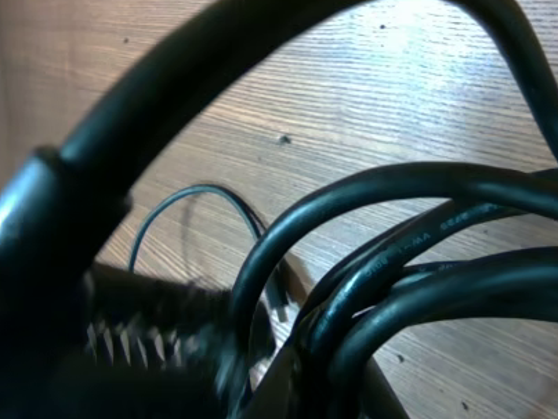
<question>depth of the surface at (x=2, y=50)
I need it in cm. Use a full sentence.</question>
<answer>Measured from the camera, the surface at (x=2, y=50) is 66.4 cm away.</answer>
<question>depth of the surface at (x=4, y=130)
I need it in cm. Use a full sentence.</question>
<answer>Measured from the camera, the surface at (x=4, y=130) is 70.6 cm away.</answer>
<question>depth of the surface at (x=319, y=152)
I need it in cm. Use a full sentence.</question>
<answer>Measured from the camera, the surface at (x=319, y=152) is 25.4 cm away.</answer>
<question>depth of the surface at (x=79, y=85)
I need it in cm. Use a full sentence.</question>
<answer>Measured from the camera, the surface at (x=79, y=85) is 48.7 cm away.</answer>
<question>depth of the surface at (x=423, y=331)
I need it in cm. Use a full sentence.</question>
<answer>Measured from the camera, the surface at (x=423, y=331) is 22.0 cm away.</answer>
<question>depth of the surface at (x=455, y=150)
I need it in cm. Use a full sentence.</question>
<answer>Measured from the camera, the surface at (x=455, y=150) is 19.3 cm away.</answer>
